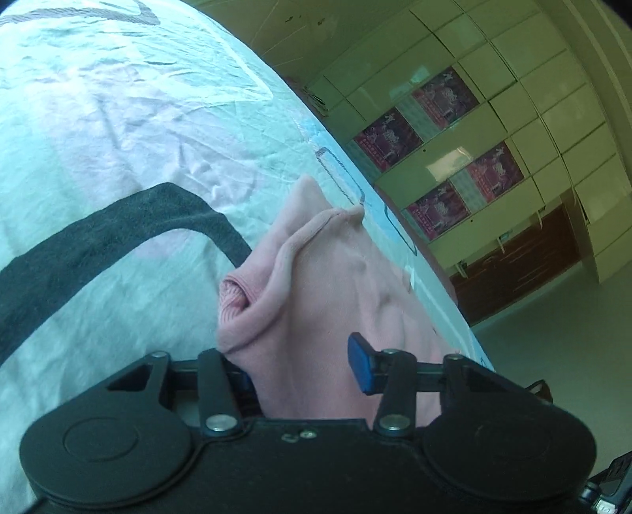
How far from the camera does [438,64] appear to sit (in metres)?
1.75

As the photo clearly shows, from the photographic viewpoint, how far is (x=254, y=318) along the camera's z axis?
0.13m

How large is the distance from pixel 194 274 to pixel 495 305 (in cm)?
386.6

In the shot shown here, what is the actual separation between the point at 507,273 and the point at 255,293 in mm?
3625

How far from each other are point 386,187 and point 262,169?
2.34 m

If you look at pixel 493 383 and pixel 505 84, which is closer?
pixel 493 383

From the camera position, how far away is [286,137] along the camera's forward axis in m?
0.33

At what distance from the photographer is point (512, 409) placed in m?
0.06

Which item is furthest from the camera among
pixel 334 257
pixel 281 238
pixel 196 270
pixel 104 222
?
pixel 334 257

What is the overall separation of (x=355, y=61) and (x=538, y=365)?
3.34 metres

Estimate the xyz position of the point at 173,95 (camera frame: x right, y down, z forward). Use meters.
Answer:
(-0.109, -0.138, 0.187)

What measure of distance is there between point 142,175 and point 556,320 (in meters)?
3.71

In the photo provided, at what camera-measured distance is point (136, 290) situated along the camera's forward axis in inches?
4.09

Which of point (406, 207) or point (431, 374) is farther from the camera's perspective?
point (406, 207)

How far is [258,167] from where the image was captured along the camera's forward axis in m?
0.24

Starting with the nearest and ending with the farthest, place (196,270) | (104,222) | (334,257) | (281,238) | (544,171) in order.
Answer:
(104,222), (196,270), (281,238), (334,257), (544,171)

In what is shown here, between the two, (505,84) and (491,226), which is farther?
(491,226)

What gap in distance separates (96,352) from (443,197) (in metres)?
2.62

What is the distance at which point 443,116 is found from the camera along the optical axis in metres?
1.97

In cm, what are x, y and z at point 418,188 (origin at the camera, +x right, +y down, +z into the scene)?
(92.9, -68.6, 232.6)

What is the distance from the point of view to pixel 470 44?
156.0 cm

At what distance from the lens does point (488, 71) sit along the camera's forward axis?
1633 mm

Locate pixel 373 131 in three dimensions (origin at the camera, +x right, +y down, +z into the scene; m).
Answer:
(0.523, -1.124, 2.201)
